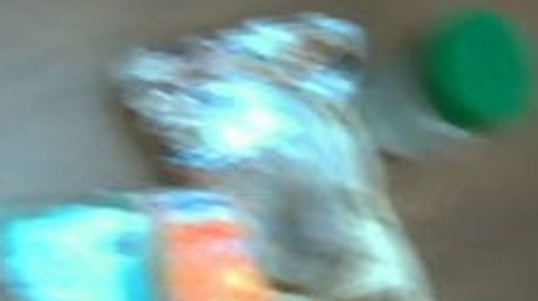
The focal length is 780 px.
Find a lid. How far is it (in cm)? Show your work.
Location: (474, 63)
Edges: (451, 17), (506, 126)
Apparent span = √((506 − 451)² + (126 − 17)²) = 122 px
Physical span ≈ 6.5 cm
Distance from the camera = focal length × physical span / apparent span = 780 × 6.5 / 122 = 41.6 cm
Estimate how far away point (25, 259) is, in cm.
36.9
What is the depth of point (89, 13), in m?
0.44
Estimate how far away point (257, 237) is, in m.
0.41
